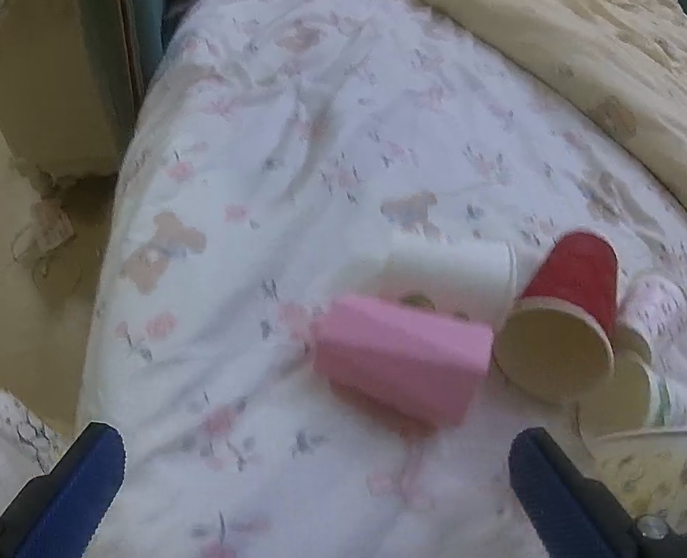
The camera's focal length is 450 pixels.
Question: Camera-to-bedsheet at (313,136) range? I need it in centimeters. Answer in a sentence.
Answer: The bedsheet at (313,136) has a depth from the camera of 39.3 cm.

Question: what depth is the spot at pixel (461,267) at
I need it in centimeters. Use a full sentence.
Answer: The distance between the camera and the spot at pixel (461,267) comes out to 27.8 cm.

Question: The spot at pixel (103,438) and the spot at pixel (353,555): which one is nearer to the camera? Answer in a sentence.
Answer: Depth-wise, of the spot at pixel (103,438) and the spot at pixel (353,555), the nearer is the spot at pixel (103,438).

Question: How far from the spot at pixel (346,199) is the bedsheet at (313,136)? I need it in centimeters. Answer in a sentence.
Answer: The actual distance between the bedsheet at (313,136) and the spot at pixel (346,199) is close to 7.5 cm.

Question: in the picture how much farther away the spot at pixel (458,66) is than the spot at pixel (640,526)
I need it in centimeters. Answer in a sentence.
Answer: The spot at pixel (458,66) is more remote from the camera than the spot at pixel (640,526) by 45.6 cm.

